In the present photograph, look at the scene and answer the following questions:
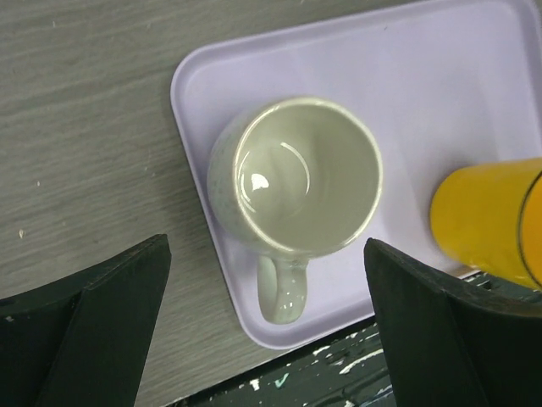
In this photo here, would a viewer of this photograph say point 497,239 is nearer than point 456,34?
Yes

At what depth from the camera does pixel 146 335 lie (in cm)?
12.0

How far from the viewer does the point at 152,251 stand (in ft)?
0.41

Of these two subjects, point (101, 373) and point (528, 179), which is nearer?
point (101, 373)

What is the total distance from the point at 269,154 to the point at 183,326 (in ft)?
0.46

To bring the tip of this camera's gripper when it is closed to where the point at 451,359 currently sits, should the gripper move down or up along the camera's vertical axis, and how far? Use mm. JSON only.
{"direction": "down", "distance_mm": 19}

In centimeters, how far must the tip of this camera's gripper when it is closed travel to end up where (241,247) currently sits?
9.7

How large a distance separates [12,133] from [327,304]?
0.25 metres

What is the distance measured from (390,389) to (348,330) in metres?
0.07

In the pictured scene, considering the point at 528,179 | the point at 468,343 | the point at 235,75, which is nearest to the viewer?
the point at 468,343

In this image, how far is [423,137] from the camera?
27.2cm

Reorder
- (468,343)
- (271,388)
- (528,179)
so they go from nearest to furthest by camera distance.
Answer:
1. (468,343)
2. (528,179)
3. (271,388)

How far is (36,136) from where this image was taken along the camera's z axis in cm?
21.3

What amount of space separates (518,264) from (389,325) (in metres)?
0.14

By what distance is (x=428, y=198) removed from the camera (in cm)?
27.6

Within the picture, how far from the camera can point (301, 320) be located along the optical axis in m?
0.26

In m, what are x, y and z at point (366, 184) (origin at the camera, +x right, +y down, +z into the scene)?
(0.052, -0.011, 0.183)

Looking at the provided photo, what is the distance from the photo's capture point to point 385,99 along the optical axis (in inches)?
10.35

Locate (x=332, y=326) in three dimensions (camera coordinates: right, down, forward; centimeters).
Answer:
(4.8, 9.5, 26.0)

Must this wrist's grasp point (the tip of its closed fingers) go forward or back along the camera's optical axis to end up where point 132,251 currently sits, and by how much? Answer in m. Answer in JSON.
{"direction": "back", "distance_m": 0.031}

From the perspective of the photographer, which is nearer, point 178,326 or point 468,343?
point 468,343

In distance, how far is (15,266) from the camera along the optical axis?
21.4 cm

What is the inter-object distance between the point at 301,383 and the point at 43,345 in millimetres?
235

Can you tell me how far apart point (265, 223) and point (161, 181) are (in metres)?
0.08

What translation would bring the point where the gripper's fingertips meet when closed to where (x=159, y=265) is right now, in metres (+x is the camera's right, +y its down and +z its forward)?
(-0.043, 0.008, -0.016)

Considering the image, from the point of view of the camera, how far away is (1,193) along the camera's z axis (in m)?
0.21

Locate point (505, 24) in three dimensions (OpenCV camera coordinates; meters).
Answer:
(0.202, -0.156, 0.283)
